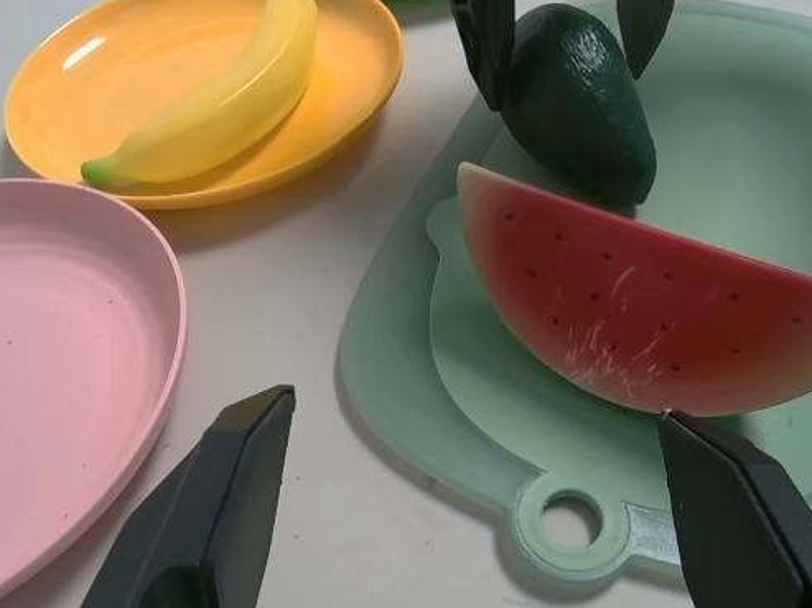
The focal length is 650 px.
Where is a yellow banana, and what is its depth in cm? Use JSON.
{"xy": [242, 104], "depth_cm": 30.0}
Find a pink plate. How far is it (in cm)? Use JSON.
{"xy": [40, 294], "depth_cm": 27.6}
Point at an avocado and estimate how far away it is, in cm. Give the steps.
Position in the image: (572, 111)
Edge pixels: (510, 130), (635, 90)
Size in the image = √((635 - 510)² + (130 - 90)²) = 131 px
Actual size ≈ 5.4 cm
Depth = focal length × actual size / size in the image = 650 × 5.4 / 131 = 26.8 cm
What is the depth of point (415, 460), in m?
0.227
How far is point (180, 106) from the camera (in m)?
0.293
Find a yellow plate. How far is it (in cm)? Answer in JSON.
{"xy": [144, 46], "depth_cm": 37.4}
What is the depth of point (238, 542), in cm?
9.3
